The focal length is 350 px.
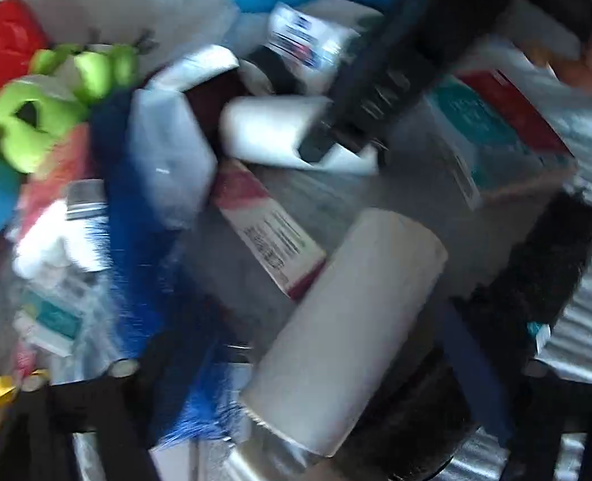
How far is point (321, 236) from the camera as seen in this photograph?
19.4 centimetres

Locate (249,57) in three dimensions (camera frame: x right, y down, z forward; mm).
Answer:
(-37, -135, 231)

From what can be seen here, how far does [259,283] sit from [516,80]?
0.243m

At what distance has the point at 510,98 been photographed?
18.3 cm

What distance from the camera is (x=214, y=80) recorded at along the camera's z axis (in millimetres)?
229

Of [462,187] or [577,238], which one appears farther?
[462,187]

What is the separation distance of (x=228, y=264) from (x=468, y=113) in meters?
0.174

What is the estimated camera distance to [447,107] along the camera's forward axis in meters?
0.194

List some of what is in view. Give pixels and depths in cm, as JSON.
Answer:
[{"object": "black bristly brush", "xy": [534, 275], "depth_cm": 11.7}]

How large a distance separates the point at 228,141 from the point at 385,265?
14.1 cm

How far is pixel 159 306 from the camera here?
0.157m

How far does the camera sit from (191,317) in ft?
0.329

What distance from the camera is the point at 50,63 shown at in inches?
11.75

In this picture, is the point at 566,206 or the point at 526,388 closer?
the point at 526,388

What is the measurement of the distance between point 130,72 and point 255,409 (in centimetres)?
37.4

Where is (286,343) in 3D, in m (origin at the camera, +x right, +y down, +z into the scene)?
(-0.004, 0.039, 0.128)

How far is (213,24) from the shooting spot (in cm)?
44.0

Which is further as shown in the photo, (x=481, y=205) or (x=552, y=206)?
(x=481, y=205)
